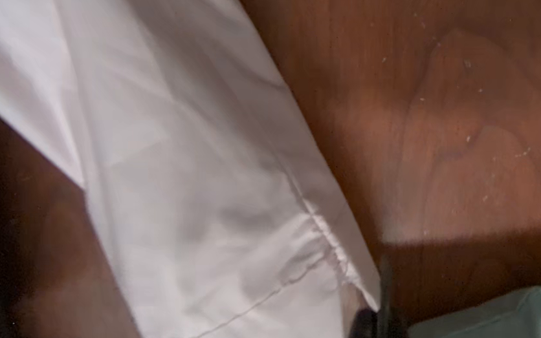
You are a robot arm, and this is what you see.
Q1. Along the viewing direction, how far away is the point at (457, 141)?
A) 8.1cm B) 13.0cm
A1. B) 13.0cm

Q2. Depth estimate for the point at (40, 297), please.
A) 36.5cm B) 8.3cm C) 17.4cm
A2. C) 17.4cm

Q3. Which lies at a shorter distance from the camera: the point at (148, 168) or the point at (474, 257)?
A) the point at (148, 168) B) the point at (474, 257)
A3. A) the point at (148, 168)

